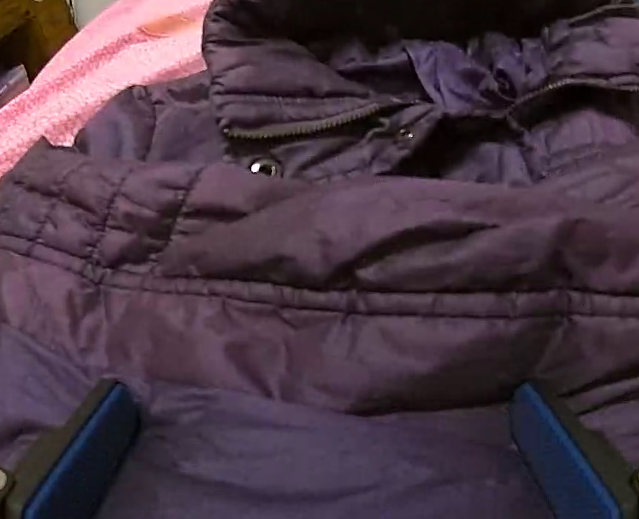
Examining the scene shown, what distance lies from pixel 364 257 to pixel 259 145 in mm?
70

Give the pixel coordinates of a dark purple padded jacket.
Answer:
(406, 226)

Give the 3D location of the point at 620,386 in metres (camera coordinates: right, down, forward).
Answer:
(0.071, 0.030, 0.087)

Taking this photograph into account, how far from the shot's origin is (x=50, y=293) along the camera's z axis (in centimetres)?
12.0

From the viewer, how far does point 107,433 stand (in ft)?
0.283

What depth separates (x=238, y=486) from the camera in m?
0.086

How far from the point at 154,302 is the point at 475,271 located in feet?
0.265

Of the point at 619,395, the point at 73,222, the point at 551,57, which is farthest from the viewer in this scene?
the point at 551,57

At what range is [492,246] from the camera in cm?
9.3

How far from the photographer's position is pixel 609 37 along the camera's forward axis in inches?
6.25

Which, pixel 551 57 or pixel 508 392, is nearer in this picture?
pixel 508 392

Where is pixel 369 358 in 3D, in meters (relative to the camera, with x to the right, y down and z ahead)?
(0.011, 0.021, 0.097)

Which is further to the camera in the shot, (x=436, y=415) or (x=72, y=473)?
(x=436, y=415)

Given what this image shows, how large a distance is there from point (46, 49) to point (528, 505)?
1.716 metres

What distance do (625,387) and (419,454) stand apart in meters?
0.053

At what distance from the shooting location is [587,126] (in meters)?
0.143

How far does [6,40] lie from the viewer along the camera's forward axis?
3.727ft

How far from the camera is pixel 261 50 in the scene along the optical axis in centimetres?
17.2
